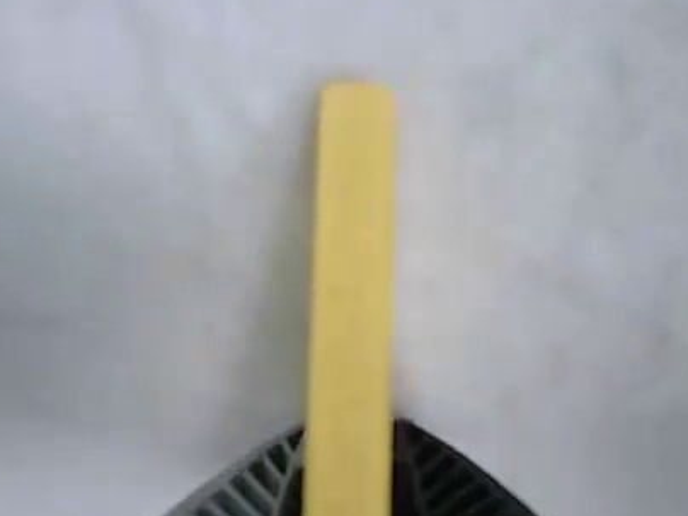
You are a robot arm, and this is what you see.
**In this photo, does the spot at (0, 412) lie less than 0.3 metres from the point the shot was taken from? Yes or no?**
Yes.

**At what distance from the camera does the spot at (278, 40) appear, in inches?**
It's 4 inches away.

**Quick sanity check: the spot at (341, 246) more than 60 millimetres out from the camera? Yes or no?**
Yes.

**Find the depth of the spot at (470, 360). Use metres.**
0.12 metres or so.

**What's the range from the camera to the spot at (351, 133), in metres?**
0.10 metres, roughly.

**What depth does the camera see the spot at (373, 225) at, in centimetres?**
Approximately 10 centimetres.

